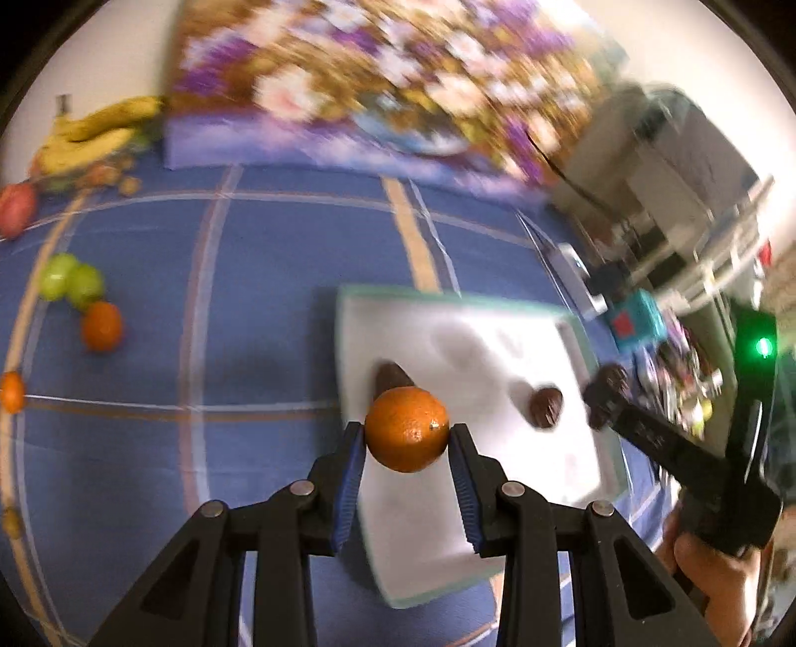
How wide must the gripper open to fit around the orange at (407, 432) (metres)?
0.033 metres.

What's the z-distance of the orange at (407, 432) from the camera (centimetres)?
10.9 centimetres.

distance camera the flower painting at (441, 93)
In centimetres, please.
28.1 centimetres.

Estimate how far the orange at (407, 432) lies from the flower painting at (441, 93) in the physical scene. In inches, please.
15.5 inches.

